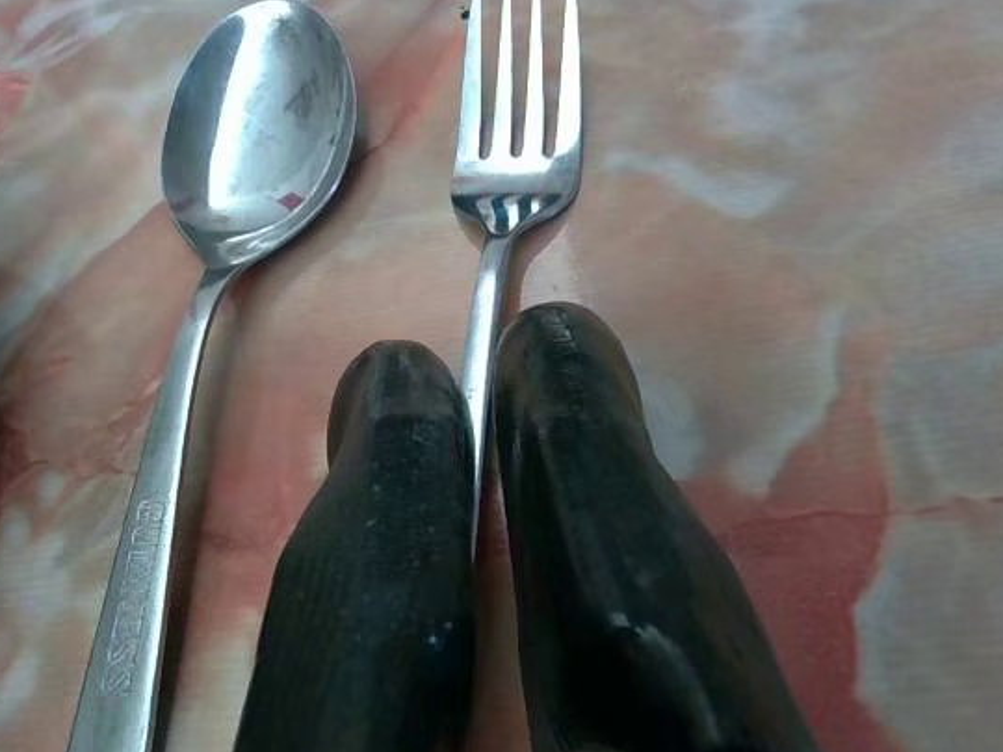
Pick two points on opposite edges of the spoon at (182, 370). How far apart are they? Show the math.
True size ≈ 12.3 cm
Edge pixels: (91, 650), (302, 4)
Size in the image = √((302 − 91)² + (650 − 4)²) = 680 px
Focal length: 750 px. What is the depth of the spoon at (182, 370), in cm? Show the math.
Depth = focal length × true size / size in the image = 750 × 12.3 / 680 = 13.6 cm
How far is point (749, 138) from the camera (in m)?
0.137
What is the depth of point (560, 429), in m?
0.078
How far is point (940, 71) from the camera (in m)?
0.136
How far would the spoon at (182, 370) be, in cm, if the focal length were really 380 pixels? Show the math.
Depth = focal length × true size / size in the image = 380 × 12.3 / 680 = 6.9 cm
